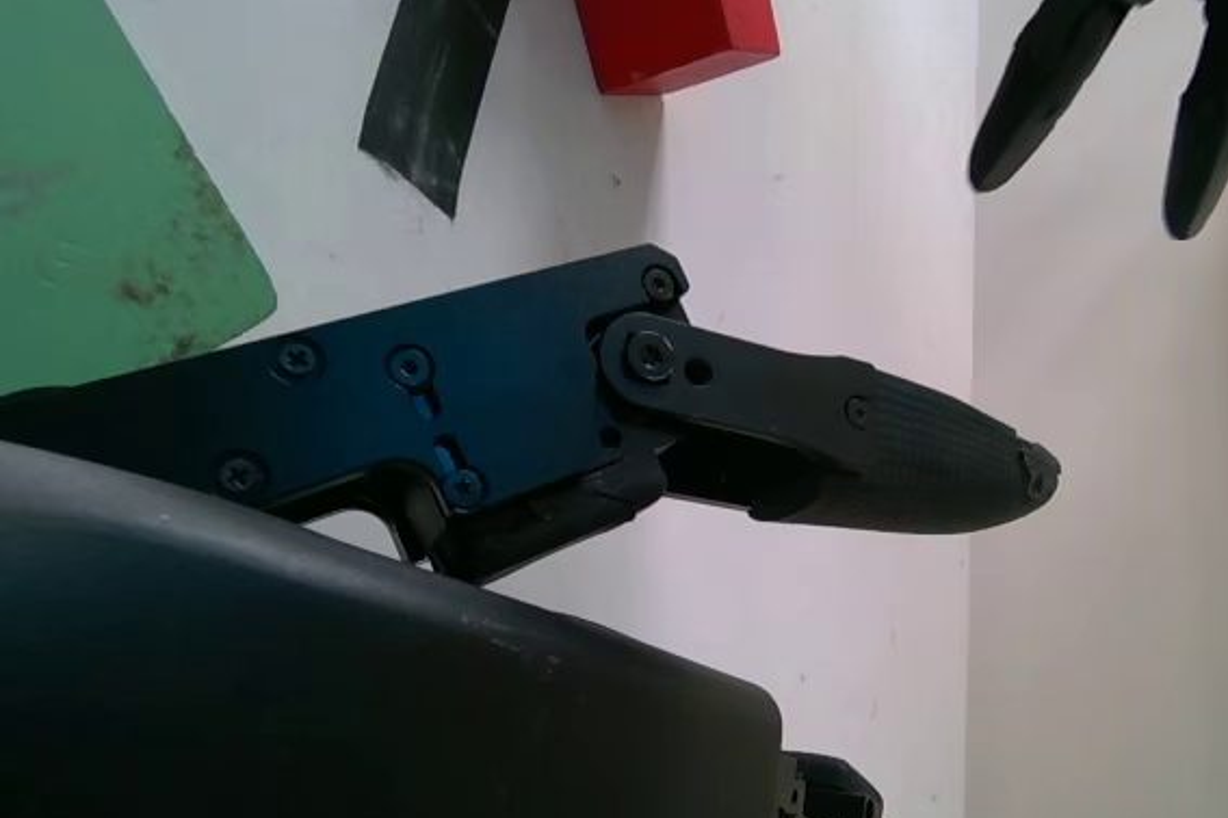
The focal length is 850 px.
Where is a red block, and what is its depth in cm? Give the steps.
Pixel: (665, 18)
Edge pixels: (583, 29), (776, 29)
Size in pixels = 776 - 583 = 193 px
Actual size ~ 5.8 cm
Distance = focal length * actual size / size in pixels = 850 * 5.8 / 193 = 25.5 cm
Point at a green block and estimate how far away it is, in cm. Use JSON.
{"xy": [109, 178], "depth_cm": 9.5}
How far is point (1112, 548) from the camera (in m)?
0.843
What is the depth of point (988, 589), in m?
0.887
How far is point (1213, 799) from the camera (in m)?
0.744
